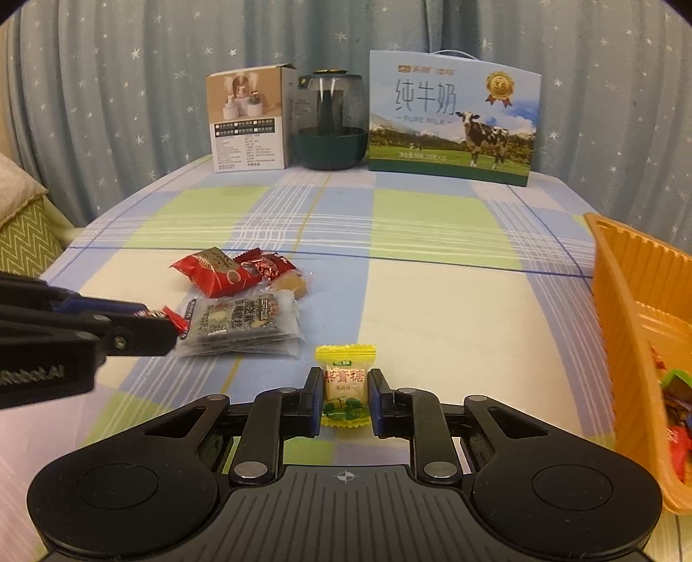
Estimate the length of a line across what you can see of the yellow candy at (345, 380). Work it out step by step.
Physical size ≈ 3.8 cm
Edges: (345, 345), (345, 428)
Size in pixels = 428 − 345 = 83 px
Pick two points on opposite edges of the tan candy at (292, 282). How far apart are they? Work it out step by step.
Physical size ≈ 2.5 cm
Edges: (277, 277), (306, 288)
Size in pixels = √((306 − 277)² + (288 − 277)²) = 31 px
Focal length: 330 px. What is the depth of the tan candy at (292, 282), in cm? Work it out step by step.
Distance = focal length × physical size ÷ size in pixels = 330 × 2.5 ÷ 31 = 26.6 cm
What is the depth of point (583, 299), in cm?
23.7
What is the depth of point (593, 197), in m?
0.609
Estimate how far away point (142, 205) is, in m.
0.414
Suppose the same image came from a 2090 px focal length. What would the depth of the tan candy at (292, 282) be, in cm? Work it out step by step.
Distance = focal length × physical size ÷ size in pixels = 2090 × 2.5 ÷ 31 = 168.5 cm
